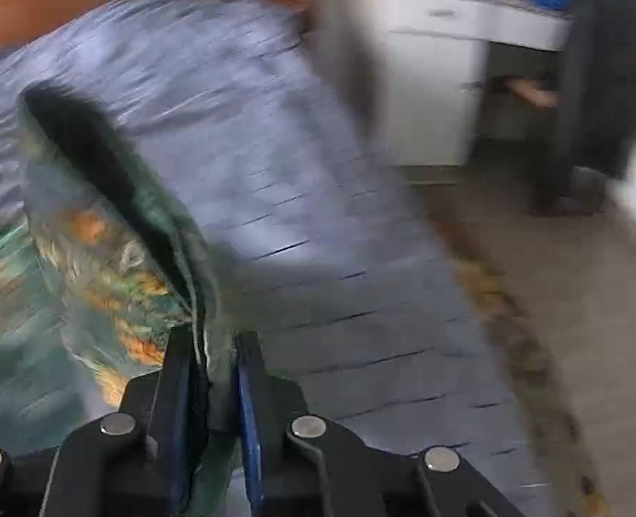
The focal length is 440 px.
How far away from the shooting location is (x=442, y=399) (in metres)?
0.372

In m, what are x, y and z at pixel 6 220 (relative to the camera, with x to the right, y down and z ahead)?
(-0.447, -0.050, 0.515)

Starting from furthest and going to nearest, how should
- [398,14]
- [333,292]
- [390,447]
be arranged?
1. [398,14]
2. [333,292]
3. [390,447]

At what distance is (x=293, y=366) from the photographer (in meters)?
0.381

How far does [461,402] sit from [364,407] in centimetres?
9.4

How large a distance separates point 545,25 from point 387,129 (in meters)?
0.946

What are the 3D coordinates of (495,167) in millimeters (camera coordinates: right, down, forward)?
(923, -426, 2059)

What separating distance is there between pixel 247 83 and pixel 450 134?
108.4 cm

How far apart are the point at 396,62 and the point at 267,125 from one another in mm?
977

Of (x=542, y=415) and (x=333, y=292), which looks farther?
(x=542, y=415)

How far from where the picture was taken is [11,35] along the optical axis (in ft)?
4.421

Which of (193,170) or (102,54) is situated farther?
(102,54)

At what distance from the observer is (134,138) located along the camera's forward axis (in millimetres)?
772

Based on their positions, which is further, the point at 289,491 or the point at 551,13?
the point at 551,13

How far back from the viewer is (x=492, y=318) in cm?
123.9

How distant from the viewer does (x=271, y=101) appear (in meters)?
0.963

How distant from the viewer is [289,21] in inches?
54.30

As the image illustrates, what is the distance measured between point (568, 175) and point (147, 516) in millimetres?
1917

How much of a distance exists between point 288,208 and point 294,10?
1341mm

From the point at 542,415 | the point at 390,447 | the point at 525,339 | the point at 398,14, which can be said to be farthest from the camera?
the point at 398,14

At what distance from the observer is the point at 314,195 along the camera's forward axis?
1.990 ft

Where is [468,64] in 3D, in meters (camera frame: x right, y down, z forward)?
(0.676, -0.775, 1.635)

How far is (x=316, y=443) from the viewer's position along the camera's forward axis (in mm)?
77
